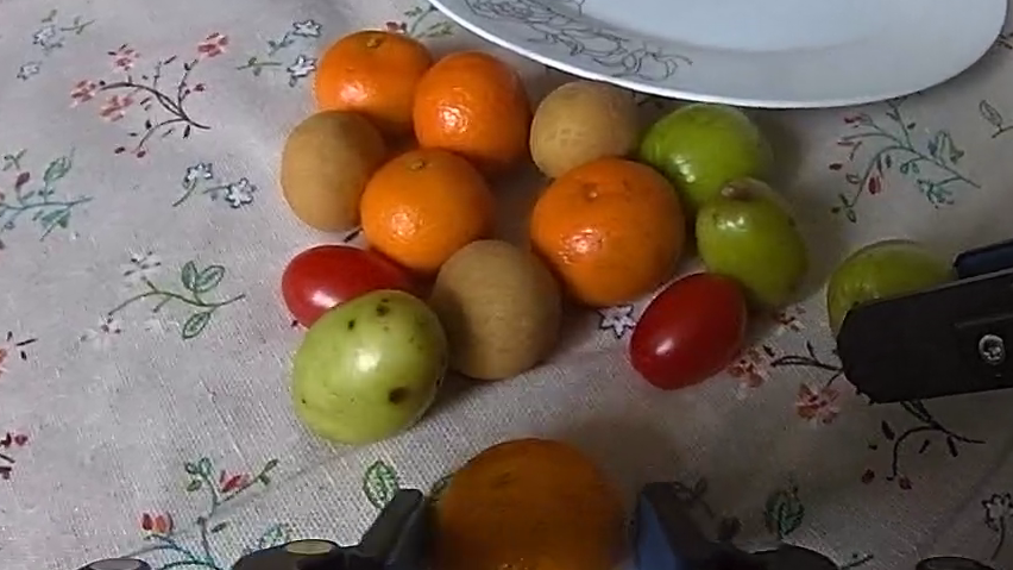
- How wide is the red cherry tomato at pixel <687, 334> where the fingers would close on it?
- 2.8 centimeters
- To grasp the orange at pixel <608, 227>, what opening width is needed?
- 3.2 centimeters
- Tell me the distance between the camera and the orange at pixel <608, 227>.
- 18.7 centimeters
